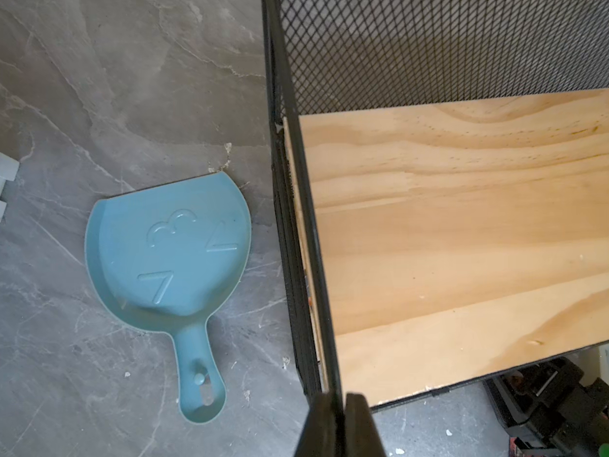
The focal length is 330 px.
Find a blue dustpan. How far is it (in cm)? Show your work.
Position in the image: (166, 247)
Endpoints: (155, 186), (210, 420)
Size in pixels = √((210 - 155)² + (420 - 186)²) = 240 px
True size ≈ 20.6 cm
Depth = focal length · true size / size in pixels = 330 · 20.6 / 240 = 28.3 cm
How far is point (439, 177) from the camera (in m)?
0.19
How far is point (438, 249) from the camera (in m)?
0.18
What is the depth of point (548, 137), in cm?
20.9
